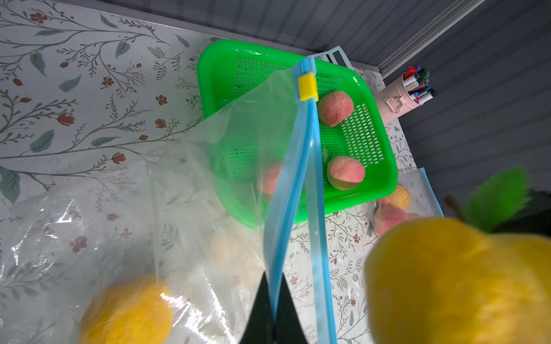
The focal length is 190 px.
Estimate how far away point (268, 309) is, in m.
0.070
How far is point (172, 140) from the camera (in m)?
0.302
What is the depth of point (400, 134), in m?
0.644
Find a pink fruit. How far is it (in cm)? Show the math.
Location: (335, 105)
Edges: (325, 96), (343, 119)
Span in the image = sqrt((343 - 325)**2 + (119 - 96)**2) = 29 px
Actual span ~ 6.2 cm
Distance = focal length * actual span / span in the image = 190 * 6.2 / 29 = 40.6 cm
